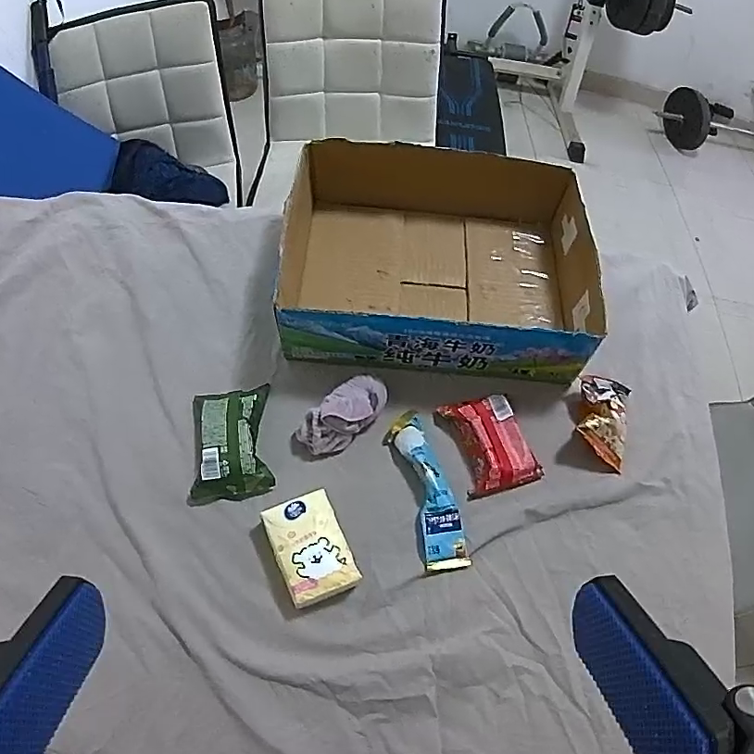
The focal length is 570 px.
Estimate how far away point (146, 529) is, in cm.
49.6
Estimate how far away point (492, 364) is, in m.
0.55
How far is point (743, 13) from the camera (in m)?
1.46
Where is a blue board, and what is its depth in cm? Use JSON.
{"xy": [1, 140], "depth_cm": 76.0}
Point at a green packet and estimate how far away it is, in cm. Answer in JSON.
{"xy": [228, 420], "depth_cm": 54.7}
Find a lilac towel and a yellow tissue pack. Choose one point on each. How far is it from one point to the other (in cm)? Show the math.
Lilac towel: pixel (351, 408), depth: about 54.7 cm
Yellow tissue pack: pixel (305, 537), depth: about 48.6 cm
Difference in the image plane: about 12.1 cm
Depth difference = 54.7 - 48.6 = 6.1 cm
Straight-line distance = sqrt(difference in the image plane^2 + depth difference^2) = sqrt(12.1^2 + 6.1^2) = 13.6 cm
